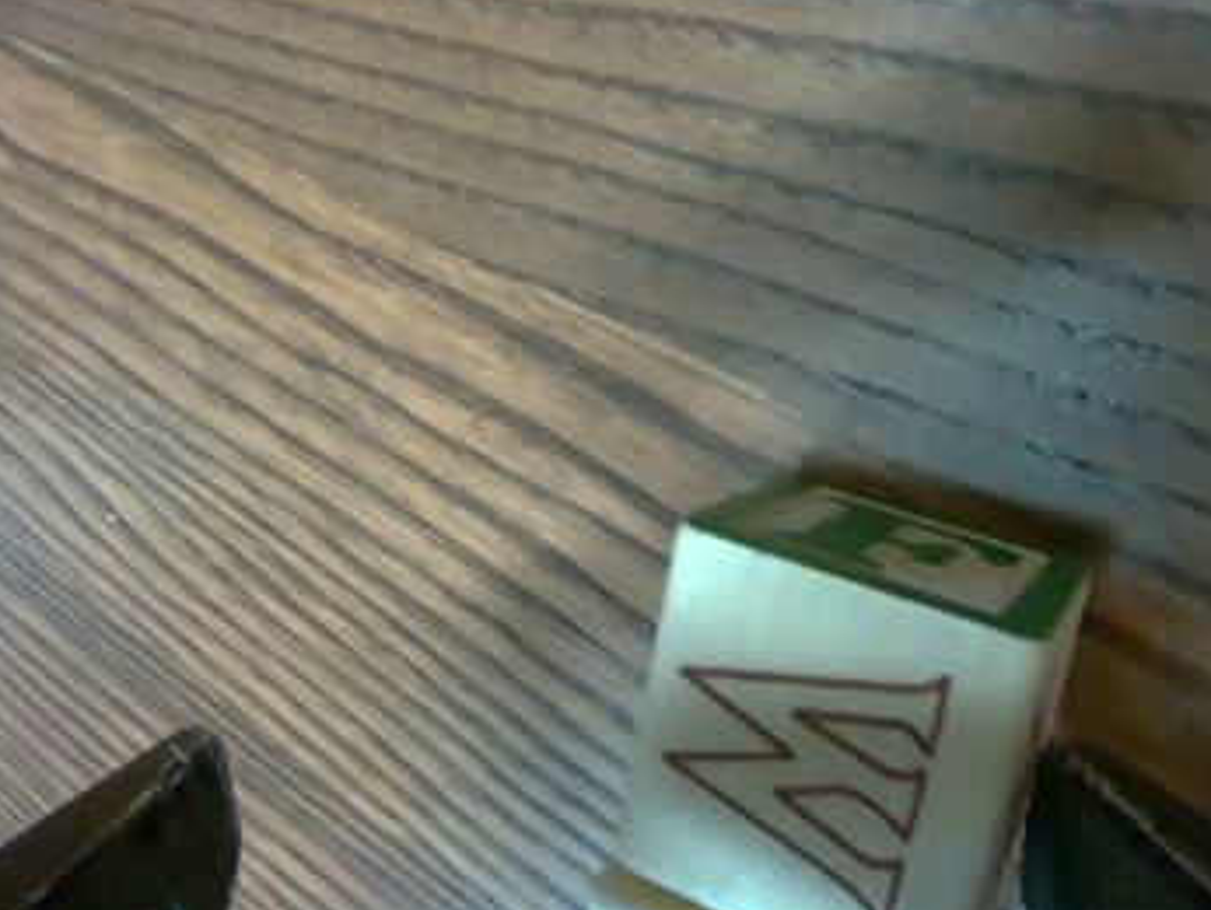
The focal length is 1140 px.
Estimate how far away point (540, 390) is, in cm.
13.1
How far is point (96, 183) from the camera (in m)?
0.164
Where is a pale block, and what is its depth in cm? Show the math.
Position in the image: (869, 628)
Edges: (647, 686), (1022, 789)
Size in pixels = √((1022 − 647)² + (789 − 686)²) = 389 px
Actual size ≈ 2.9 cm
Distance from the camera = focal length × actual size ÷ size in pixels = 1140 × 2.9 ÷ 389 = 8.5 cm
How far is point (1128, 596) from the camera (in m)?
0.103
